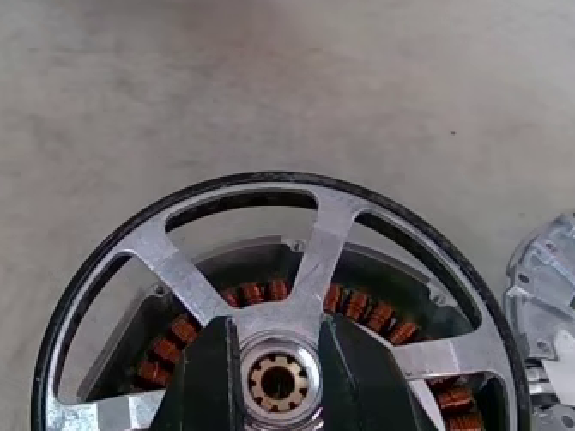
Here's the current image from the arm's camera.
Which object has the greater depth, the point at 62,79 or the spoked rotor located at 280,395?
As for the point at 62,79 and the spoked rotor located at 280,395, the farther away is the point at 62,79.
Which object has the greater depth, the point at 181,138 or the point at 96,9?
As for the point at 181,138 and the point at 96,9, the farther away is the point at 96,9.
Say whether the point at 172,72 is located less than 30 cm from the camera that shot this. (Y/N)
Y
Taking depth into account, what's the distance between the point at 62,79 and the spoked rotor located at 280,395, in cm?
The spoked rotor located at 280,395 lies at a distance from the point at 62,79 of about 14.9 cm.
distance camera the point at 98,19
Give it in cm.
The point at 98,19 has a depth from the camera of 23.3 cm.
What's the depth of the point at 7,102 in this frame, in cm?
Seen from the camera, the point at 7,102 lies at a depth of 20.6 cm.
